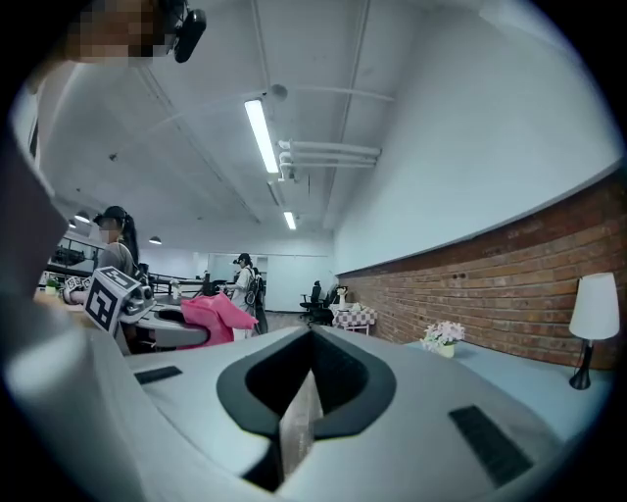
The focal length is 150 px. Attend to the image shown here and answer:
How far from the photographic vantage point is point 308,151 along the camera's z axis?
169.5 centimetres

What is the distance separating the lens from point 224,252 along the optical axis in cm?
474.1

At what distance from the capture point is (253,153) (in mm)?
2161

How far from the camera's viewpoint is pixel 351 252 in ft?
9.675

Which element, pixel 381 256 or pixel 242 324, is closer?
pixel 242 324

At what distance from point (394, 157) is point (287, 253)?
161.31 inches

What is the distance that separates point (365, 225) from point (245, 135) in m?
2.331

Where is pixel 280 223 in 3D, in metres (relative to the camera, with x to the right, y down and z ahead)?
(-1.145, -0.931, 5.040)

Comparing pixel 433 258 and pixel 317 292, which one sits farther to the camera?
pixel 317 292

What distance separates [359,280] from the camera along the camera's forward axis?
2.797 meters

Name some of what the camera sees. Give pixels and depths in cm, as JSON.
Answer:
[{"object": "cloth", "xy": [217, 317], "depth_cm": 16.5}]

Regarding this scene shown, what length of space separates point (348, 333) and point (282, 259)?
15.971 feet

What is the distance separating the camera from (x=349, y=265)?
305.6cm

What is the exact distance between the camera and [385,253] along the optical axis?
1.583 m

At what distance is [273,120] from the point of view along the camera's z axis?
156.2cm

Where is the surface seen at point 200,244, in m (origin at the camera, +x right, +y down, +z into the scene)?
(-4.162, -0.184, 4.653)

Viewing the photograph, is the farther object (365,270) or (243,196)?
(243,196)

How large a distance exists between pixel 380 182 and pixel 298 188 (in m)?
1.384
